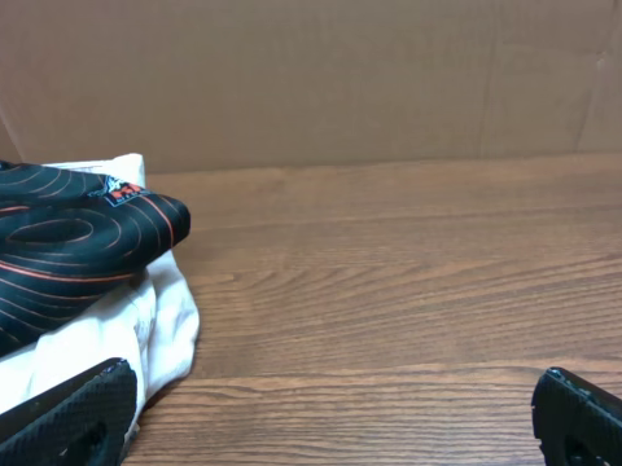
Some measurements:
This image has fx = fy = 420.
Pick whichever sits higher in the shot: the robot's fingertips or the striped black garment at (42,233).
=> the striped black garment at (42,233)
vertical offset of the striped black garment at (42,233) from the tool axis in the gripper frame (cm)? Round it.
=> down 4 centimeters
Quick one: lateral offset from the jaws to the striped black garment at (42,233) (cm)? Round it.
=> left 19 centimeters
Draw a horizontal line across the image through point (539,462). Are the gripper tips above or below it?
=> above
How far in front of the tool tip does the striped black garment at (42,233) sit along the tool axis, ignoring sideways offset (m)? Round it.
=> 0.16 meters
